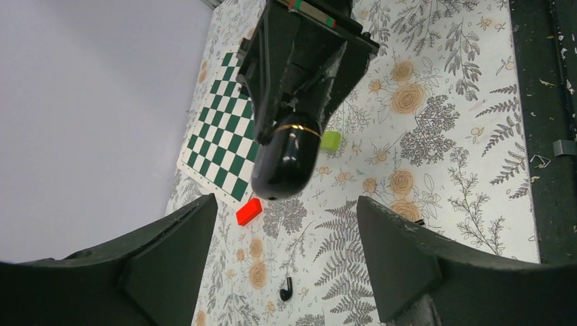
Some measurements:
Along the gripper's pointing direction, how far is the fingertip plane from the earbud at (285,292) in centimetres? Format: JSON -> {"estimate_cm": 3.9}
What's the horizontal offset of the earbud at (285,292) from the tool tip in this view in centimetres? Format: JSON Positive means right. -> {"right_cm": -0.4}
